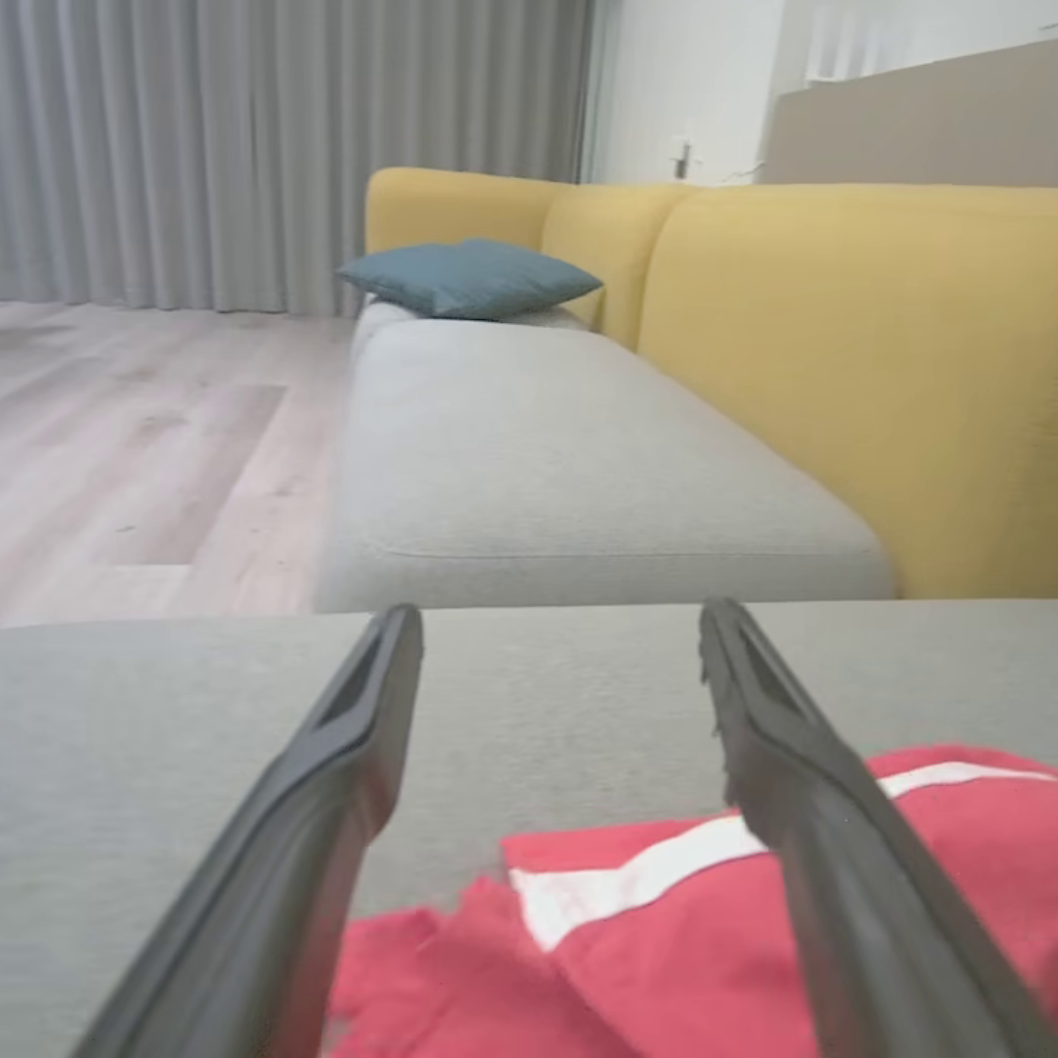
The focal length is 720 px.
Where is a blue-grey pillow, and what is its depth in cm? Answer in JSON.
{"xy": [469, 276], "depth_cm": 163.5}
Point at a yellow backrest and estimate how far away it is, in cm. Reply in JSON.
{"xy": [969, 369], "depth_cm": 67.9}
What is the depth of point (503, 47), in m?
3.166
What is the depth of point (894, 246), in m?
0.808
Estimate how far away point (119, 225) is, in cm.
314.6
